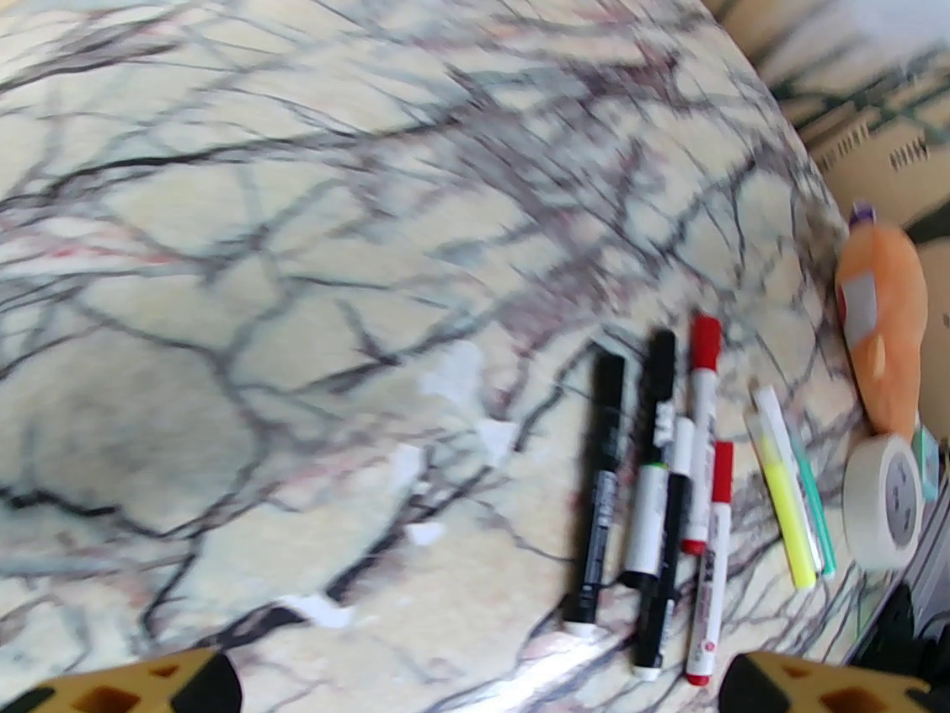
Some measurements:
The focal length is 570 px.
Operator: Turning the picture a quarter turn counterclockwise, is the slim black marker at pixel column 608, row 384 then below or above the yellow marker at pixel column 791, row 519?
A) below
B) above
Robot: A)
Operator: Splitting the photo down the middle, which half would be safe to throw away if the yellow marker at pixel column 791, row 519 is needed, left or right?
A) left
B) right
Robot: A)
